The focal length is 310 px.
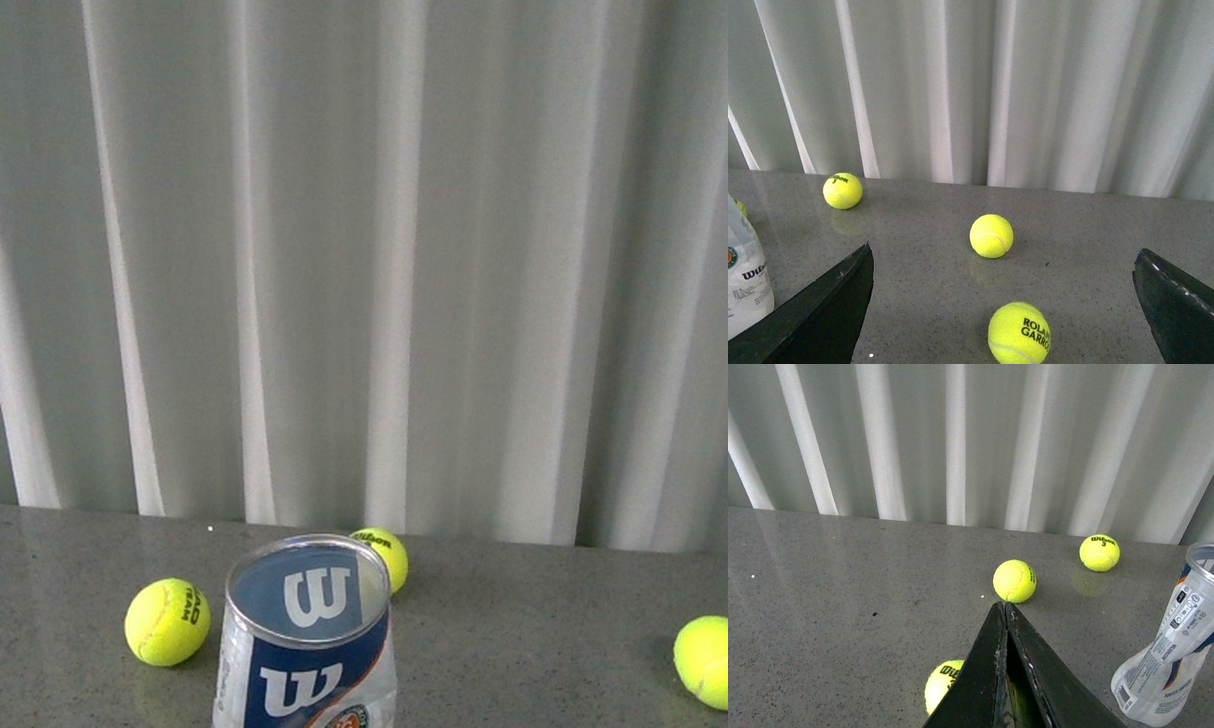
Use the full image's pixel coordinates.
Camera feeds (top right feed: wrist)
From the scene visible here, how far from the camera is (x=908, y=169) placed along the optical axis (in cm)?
74.0

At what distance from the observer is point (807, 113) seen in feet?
2.12

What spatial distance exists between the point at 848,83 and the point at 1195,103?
0.66m

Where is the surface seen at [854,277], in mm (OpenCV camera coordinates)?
(-32, 26, 85)

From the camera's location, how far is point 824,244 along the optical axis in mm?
520

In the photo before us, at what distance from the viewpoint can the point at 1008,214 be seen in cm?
60.6

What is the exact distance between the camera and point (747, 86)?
0.64m

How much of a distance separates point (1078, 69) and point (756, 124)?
679mm

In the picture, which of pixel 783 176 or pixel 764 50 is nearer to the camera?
pixel 764 50

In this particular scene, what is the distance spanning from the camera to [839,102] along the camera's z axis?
2.162ft

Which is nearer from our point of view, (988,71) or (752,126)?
(988,71)

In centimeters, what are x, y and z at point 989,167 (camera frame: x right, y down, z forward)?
(4.1, -3.3, 69.6)

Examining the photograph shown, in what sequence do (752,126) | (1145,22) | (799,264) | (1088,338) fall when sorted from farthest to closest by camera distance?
1. (752,126)
2. (1145,22)
3. (799,264)
4. (1088,338)

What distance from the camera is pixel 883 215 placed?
59.4 cm

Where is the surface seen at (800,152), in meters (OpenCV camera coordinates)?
(-0.380, -0.066, 0.695)

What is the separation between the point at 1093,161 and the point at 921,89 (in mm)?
382

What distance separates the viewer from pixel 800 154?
0.70 m

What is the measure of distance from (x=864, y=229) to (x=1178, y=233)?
56.8 cm

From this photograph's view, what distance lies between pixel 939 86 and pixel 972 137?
0.427ft

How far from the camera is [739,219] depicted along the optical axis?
0.30 meters

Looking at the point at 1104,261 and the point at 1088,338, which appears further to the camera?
the point at 1104,261

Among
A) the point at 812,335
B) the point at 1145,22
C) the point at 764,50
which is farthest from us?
the point at 764,50

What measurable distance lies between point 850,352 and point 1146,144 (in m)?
0.69
